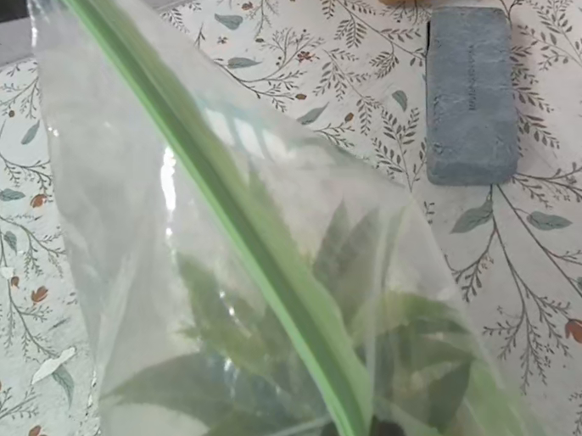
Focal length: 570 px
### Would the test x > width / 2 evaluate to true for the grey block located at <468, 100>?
yes

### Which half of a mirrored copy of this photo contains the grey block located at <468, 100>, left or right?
left

